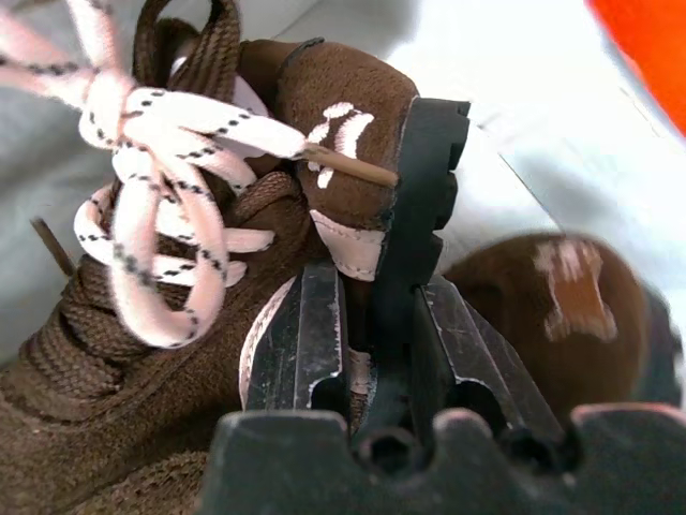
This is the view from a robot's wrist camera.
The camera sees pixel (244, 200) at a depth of 9.4 cm.
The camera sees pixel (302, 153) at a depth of 9.0 cm.
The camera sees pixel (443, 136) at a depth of 8.8 cm.
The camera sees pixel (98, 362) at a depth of 8.7 cm.
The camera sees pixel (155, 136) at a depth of 7.2 cm.
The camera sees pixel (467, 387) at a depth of 6.6 cm.
